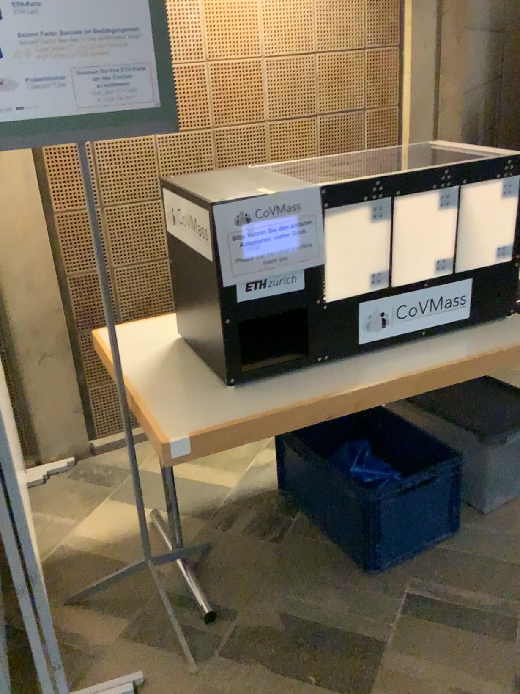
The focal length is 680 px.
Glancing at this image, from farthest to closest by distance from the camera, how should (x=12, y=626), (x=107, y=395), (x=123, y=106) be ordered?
(x=107, y=395) > (x=12, y=626) > (x=123, y=106)

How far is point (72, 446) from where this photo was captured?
9.81 feet

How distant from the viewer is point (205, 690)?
1.83 metres

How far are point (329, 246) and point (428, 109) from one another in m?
1.76

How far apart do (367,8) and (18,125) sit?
6.52 ft

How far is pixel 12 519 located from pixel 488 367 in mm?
1396

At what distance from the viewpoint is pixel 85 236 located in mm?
2700

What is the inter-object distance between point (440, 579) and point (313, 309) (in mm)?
994

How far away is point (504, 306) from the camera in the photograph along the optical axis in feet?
7.24

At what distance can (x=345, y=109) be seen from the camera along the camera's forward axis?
3044 mm

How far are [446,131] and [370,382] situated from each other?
3.48 meters

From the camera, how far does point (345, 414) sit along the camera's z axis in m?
1.91

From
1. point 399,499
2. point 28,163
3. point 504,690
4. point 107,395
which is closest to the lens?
point 504,690

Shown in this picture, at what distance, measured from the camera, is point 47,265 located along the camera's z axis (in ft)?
8.67

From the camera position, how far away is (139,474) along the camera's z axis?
2.55 meters

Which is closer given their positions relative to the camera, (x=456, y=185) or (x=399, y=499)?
(x=456, y=185)

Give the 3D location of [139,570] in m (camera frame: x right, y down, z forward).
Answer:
(-0.39, 0.72, 2.19)

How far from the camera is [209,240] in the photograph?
5.65 ft

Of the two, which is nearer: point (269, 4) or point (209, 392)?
point (209, 392)

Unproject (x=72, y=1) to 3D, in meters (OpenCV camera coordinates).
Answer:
(-0.42, -0.77, 1.49)

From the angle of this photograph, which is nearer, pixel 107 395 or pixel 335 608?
pixel 335 608

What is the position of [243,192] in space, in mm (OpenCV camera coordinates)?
(-41, -396, 1730)

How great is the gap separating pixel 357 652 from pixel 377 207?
1.25 meters
